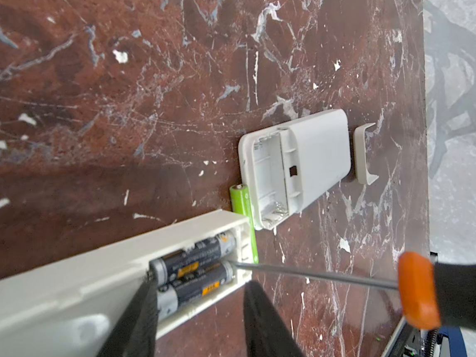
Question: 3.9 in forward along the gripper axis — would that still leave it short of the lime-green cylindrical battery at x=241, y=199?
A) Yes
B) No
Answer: B

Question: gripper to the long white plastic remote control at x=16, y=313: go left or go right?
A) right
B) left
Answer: B

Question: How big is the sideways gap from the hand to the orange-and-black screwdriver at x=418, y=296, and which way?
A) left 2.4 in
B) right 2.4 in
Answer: B

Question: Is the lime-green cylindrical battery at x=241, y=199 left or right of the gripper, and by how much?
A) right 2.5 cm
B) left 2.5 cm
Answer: A

